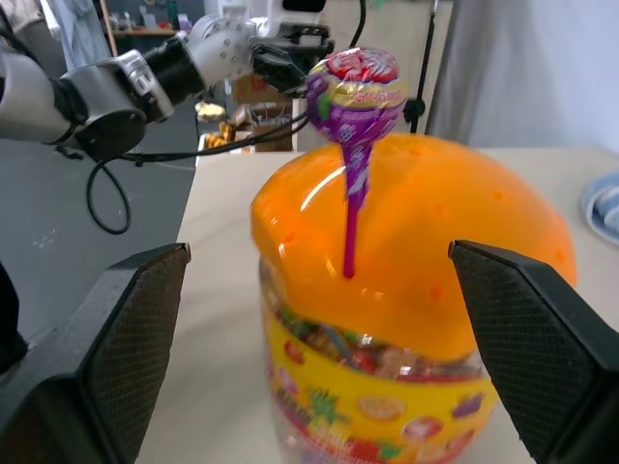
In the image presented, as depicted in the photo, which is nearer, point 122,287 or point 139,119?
point 122,287

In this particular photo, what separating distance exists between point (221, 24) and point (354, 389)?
326 millimetres

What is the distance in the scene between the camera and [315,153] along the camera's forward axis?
0.649ft

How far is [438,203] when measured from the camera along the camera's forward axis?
0.479 feet

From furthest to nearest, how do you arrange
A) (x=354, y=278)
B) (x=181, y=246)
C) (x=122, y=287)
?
(x=354, y=278)
(x=181, y=246)
(x=122, y=287)

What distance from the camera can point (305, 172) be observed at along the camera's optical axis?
17.8cm

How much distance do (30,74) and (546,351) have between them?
1.093 feet

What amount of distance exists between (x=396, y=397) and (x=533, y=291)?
4.22 inches

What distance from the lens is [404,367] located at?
148mm

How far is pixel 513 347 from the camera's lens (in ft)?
0.25

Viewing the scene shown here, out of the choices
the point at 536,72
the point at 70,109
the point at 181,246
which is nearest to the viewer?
the point at 181,246

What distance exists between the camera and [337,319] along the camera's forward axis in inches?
5.61

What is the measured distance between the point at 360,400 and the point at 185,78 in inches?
12.03

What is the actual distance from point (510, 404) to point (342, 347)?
3.30 inches

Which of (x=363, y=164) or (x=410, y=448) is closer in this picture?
(x=363, y=164)

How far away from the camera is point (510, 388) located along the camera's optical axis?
0.249 feet

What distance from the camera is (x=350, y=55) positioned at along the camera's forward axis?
105mm

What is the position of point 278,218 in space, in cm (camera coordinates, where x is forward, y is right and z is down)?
(16.1, -1.0, -0.5)

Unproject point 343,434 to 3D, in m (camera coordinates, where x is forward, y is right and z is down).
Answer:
(0.187, 0.021, 0.102)

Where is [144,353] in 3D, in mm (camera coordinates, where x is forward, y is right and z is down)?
(73, -30, 24)

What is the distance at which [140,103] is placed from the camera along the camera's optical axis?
333 millimetres

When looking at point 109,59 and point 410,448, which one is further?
point 109,59

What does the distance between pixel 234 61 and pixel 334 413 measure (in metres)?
0.31
